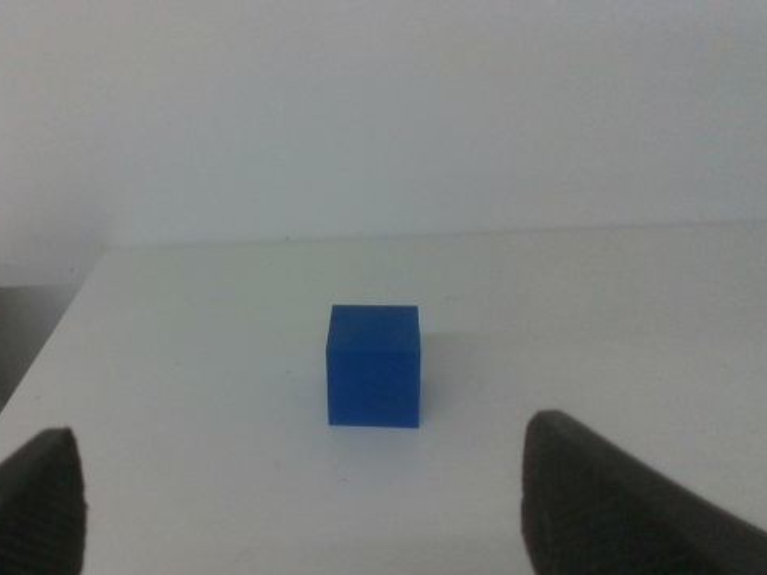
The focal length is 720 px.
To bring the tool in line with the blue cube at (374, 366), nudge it right.
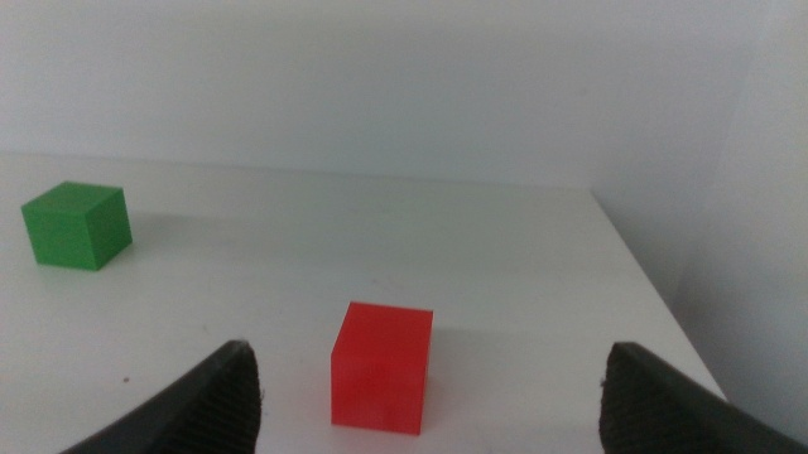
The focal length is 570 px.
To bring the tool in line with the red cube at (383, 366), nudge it left.
